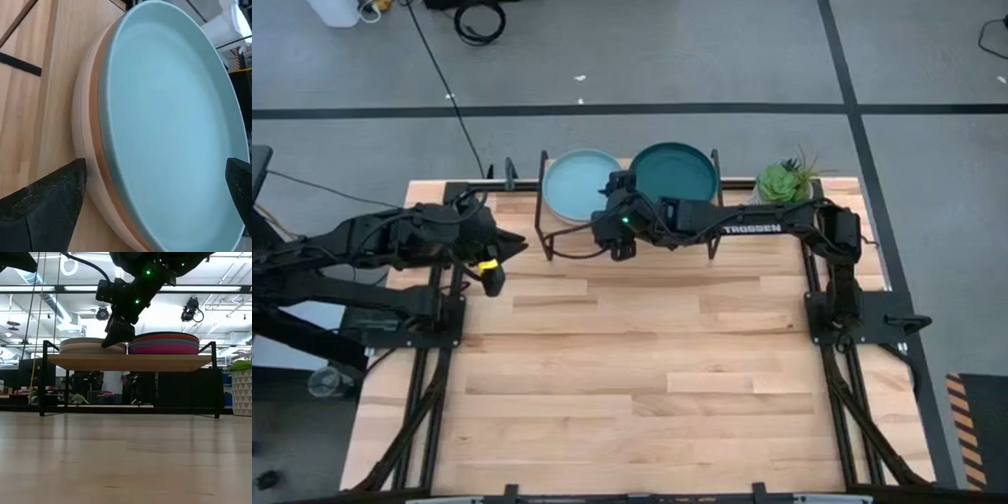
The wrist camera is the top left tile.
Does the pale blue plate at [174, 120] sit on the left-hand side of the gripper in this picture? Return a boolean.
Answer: False
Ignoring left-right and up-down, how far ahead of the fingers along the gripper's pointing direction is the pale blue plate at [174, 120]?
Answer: 8.4 centimetres
